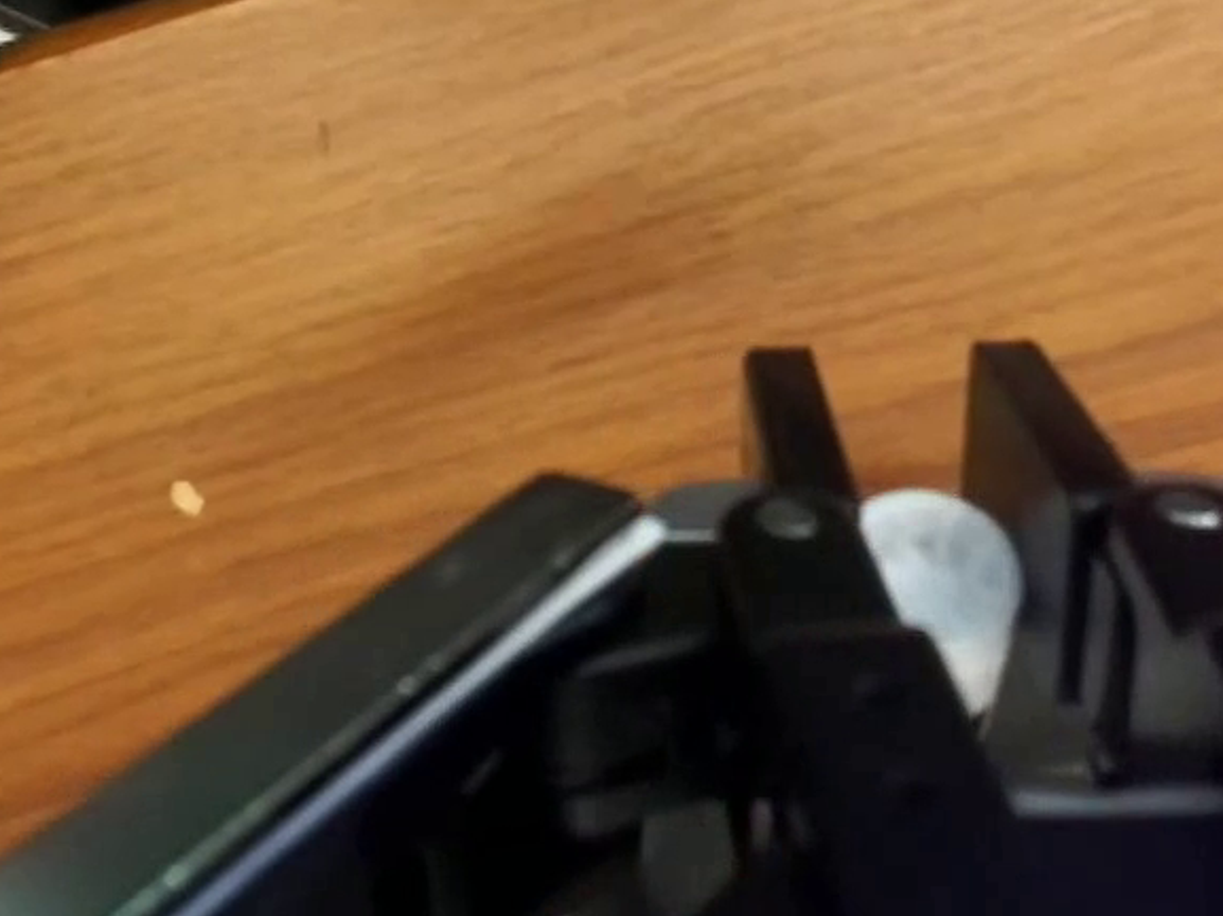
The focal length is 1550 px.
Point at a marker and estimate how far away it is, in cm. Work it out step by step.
Pixel: (950, 579)
Endpoints: (909, 488), (1004, 677)
Size in pixels = √((1004 − 909)² + (677 − 488)²) = 212 px
Actual size ≈ 2.0 cm
Distance = focal length × actual size ÷ size in pixels = 1550 × 2.0 ÷ 212 = 14.6 cm
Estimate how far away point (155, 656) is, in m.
0.231
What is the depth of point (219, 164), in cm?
23.0
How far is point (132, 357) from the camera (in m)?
0.231
